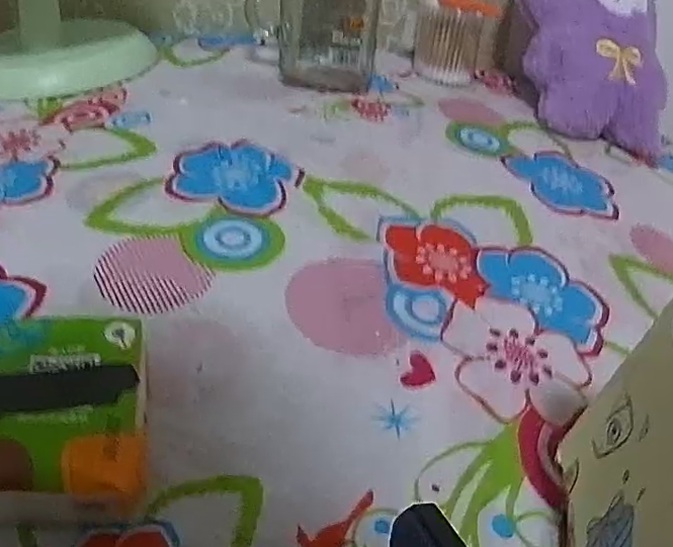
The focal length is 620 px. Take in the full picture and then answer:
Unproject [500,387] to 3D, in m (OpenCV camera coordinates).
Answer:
(0.066, 0.043, 0.239)

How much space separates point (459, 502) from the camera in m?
0.193

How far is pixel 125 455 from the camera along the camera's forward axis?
16.2 centimetres

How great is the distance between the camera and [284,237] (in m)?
0.298

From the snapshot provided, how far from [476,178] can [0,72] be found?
354 mm

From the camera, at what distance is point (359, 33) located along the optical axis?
0.439m

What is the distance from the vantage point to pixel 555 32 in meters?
0.465

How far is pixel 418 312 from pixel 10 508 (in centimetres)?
18.1

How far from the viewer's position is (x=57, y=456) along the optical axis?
15.5cm

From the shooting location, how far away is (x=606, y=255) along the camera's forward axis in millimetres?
336

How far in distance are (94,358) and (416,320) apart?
136mm

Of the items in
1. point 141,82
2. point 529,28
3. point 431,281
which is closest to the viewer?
point 431,281

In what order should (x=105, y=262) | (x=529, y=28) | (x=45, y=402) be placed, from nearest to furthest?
(x=45, y=402) < (x=105, y=262) < (x=529, y=28)

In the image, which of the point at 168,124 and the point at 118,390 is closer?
the point at 118,390

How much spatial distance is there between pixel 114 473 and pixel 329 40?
369mm

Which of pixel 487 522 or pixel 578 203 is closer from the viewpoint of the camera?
pixel 487 522

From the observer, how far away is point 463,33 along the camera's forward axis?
0.498 meters

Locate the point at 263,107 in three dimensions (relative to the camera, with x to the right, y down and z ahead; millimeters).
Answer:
(-47, -117, 429)

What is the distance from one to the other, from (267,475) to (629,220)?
302 millimetres

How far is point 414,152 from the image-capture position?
0.397 m

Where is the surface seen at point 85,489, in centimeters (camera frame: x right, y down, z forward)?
(-6.6, 5.8, 15.0)

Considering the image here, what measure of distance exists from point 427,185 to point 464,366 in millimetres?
146

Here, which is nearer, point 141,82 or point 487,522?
point 487,522
